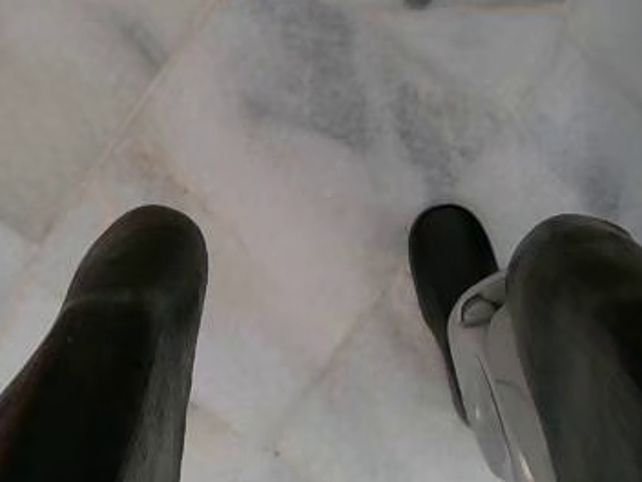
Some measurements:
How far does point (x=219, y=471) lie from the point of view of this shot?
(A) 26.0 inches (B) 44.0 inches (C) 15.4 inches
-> (A)
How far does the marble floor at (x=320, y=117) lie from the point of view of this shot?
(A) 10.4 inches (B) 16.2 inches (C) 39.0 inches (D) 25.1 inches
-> (D)
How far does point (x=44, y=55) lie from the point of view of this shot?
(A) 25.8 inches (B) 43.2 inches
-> (A)
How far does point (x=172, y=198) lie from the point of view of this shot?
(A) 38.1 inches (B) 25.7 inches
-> (B)
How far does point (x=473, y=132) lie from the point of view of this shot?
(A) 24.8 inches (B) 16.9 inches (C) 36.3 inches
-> (A)
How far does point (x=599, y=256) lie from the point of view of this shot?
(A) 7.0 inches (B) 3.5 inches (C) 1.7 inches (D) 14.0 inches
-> (B)
